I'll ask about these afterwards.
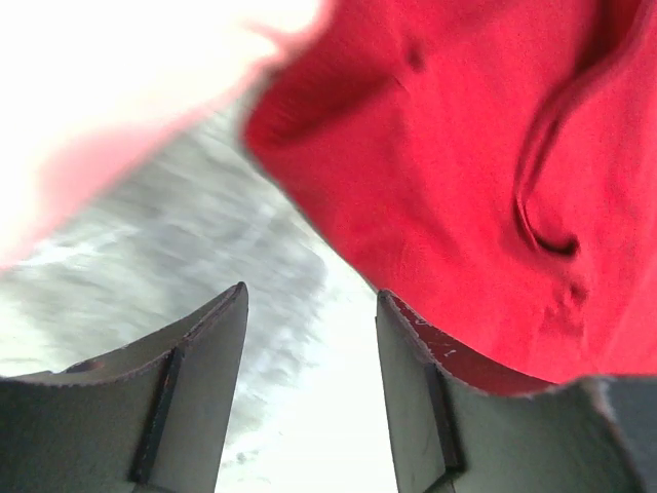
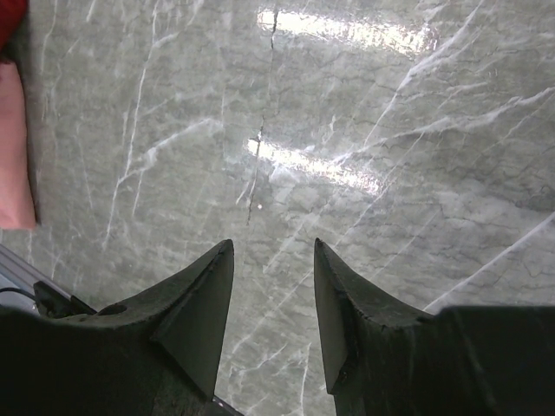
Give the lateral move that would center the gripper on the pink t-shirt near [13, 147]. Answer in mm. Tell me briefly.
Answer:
About 320mm to the left, I think.
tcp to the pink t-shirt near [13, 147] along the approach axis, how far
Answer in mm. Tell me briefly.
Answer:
Around 227mm to go.
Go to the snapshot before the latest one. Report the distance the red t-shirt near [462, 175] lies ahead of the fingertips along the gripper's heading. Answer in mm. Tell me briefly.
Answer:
81mm from the fingertips.
